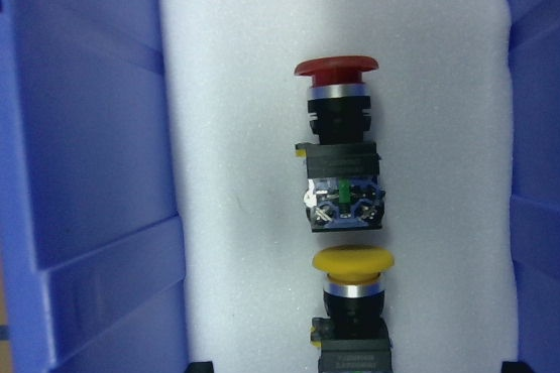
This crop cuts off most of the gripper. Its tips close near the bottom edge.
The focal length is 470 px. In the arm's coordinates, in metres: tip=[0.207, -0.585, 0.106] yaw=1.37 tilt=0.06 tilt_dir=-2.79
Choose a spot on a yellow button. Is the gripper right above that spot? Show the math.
Yellow button: pixel (350, 264)
Spot straight below the gripper: (357, 319)
Offset right in the image ≈ -0.003 m
Offset up in the image ≈ 0.026 m
Image right, in the arm's axes = (cos(yaw), sin(yaw)) = (cos(1.37), sin(1.37)) = (0.199, 0.980)
Image up, in the arm's axes = (-sin(yaw), cos(yaw)) = (-0.980, 0.199)
Move = offset right × image right + offset up × image up = -0.003 × (0.199, 0.980) + 0.026 × (-0.980, 0.199) = (-0.026, 0.002) m
Goal = tip + move = (0.207, -0.585) + (-0.026, 0.002) = (0.181, -0.583) m
Distance to move = √((-0.026)² + 0.002²) = 0.026 m
Lined up (within 0.02 m)? 0.026 ≥ 0.02, so no
